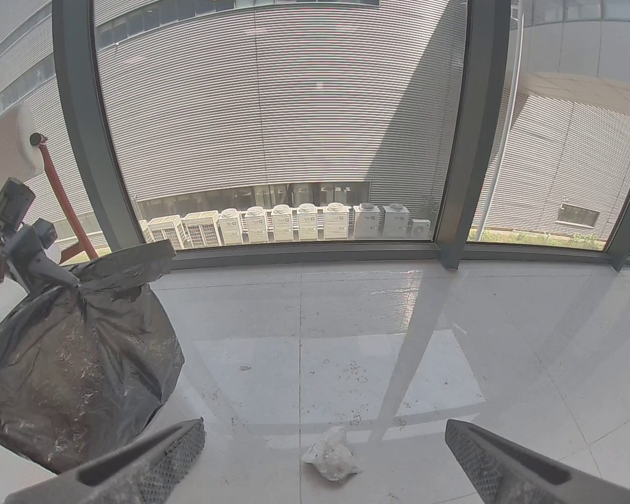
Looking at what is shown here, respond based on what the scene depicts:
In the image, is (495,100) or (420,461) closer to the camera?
(420,461)

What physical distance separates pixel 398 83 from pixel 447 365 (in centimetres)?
89.8

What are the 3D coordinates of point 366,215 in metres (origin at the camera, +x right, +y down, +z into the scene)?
(0.210, -0.154, 1.045)

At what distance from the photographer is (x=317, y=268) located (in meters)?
1.050

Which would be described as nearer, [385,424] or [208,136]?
[385,424]

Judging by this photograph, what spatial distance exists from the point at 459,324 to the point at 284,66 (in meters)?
0.994

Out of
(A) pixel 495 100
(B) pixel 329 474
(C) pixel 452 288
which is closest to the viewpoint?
(B) pixel 329 474

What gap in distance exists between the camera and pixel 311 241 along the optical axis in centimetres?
111.6

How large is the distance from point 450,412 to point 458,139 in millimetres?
872

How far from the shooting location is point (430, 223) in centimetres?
105.0

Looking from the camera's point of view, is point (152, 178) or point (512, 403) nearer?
point (512, 403)

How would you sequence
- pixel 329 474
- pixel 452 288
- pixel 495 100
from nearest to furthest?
pixel 329 474 < pixel 495 100 < pixel 452 288

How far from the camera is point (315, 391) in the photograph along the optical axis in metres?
0.599

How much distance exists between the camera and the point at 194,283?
3.337 ft

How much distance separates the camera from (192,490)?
1.213ft

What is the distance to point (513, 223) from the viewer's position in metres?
1.022

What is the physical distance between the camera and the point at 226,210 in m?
1.036

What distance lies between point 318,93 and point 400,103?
0.273 metres

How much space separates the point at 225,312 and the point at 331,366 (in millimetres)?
429

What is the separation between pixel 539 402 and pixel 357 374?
1.724ft

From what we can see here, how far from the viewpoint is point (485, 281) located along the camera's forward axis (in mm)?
903

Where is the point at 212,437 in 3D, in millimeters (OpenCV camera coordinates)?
(-257, 433, 488)

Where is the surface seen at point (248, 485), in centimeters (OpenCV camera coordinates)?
(-15.1, 48.5, 39.3)
